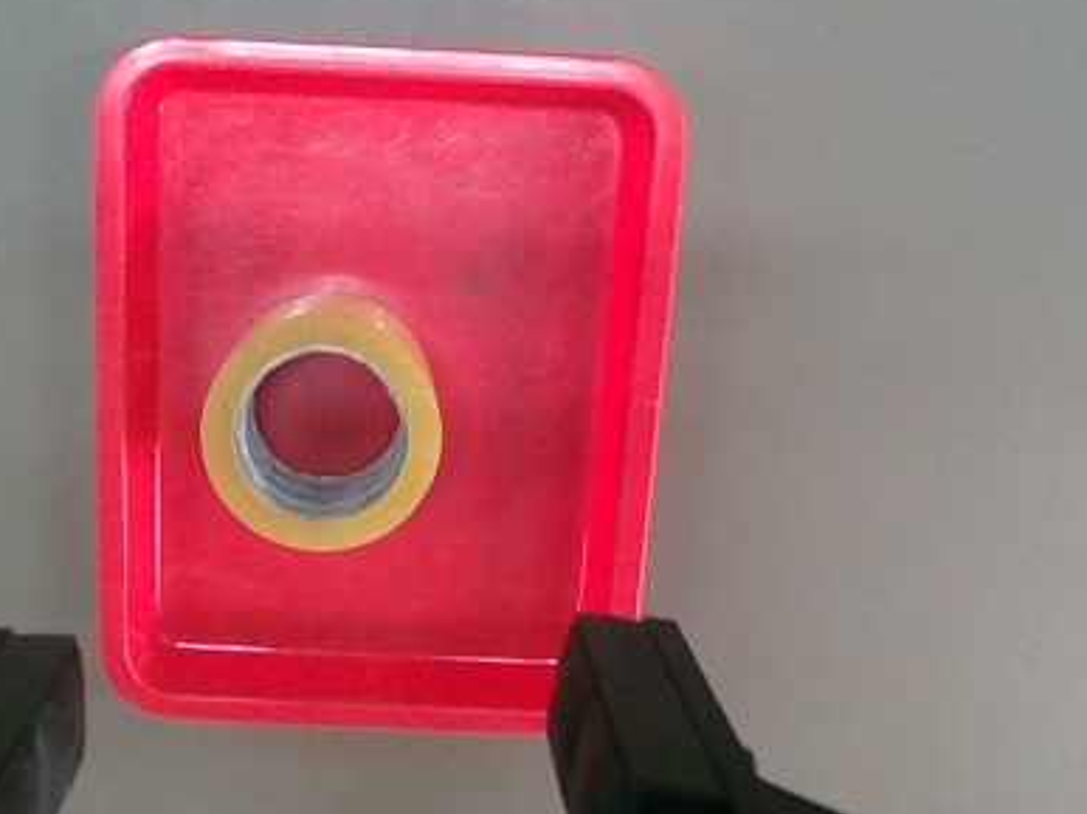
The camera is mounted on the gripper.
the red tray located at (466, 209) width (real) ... 26 cm
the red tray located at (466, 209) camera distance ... 52 cm
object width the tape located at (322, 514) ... 11 cm
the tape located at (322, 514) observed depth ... 51 cm
